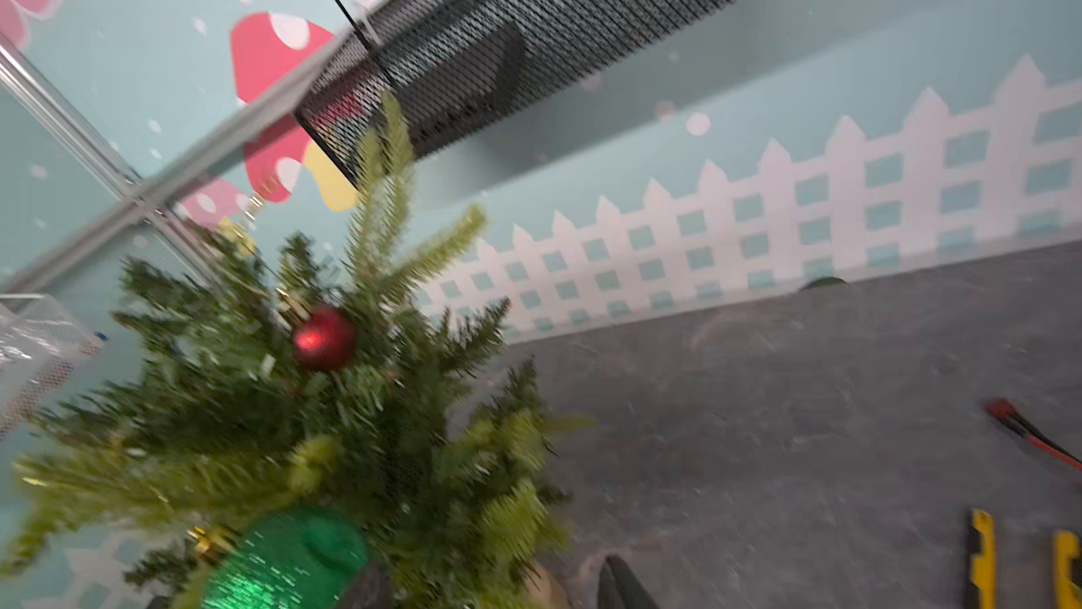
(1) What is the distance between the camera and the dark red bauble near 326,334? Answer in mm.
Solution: Maybe 191 mm.
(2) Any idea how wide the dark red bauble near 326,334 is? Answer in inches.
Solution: roughly 1.0 in
